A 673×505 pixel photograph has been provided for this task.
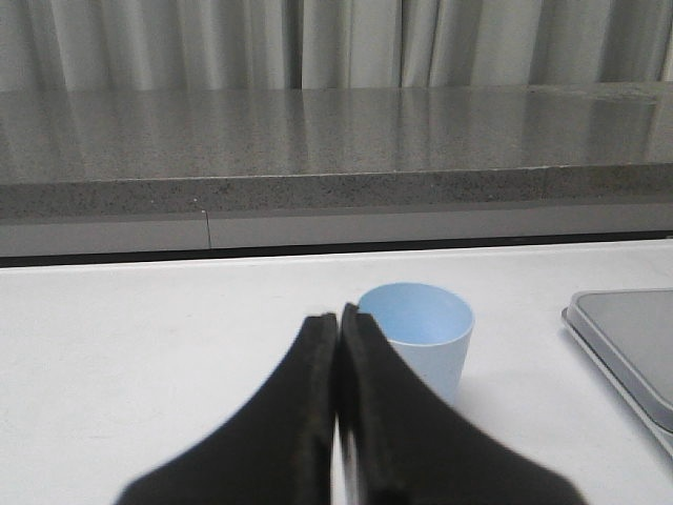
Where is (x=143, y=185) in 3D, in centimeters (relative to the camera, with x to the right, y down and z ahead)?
(-20.3, -4.5, 54.2)

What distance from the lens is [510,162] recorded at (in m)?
0.588

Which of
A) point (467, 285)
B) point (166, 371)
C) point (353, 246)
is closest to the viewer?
point (166, 371)

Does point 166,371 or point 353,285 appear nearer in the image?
point 166,371

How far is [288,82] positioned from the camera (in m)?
1.130

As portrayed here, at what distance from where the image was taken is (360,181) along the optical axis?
0.558m

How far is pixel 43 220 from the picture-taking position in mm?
554

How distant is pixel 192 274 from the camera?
555 millimetres

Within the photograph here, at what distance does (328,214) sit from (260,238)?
84 mm

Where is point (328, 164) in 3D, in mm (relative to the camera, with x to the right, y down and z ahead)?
(-10, -74, 590)

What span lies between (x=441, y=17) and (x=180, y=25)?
54.9 cm

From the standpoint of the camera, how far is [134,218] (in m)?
0.567

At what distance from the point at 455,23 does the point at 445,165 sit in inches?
26.05

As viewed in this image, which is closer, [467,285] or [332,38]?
[467,285]

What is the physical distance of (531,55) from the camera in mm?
1151

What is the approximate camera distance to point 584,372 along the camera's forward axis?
0.400 m

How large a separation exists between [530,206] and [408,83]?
62.4cm

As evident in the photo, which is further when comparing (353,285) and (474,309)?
(353,285)

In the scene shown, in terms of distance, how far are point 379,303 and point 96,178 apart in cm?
35.3

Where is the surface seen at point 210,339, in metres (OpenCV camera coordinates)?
(-0.109, 0.095, 0.446)

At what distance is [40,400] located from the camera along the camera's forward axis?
1.241 feet

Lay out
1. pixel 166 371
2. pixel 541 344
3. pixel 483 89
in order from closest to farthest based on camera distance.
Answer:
pixel 166 371
pixel 541 344
pixel 483 89

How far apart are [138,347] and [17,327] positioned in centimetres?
12.3
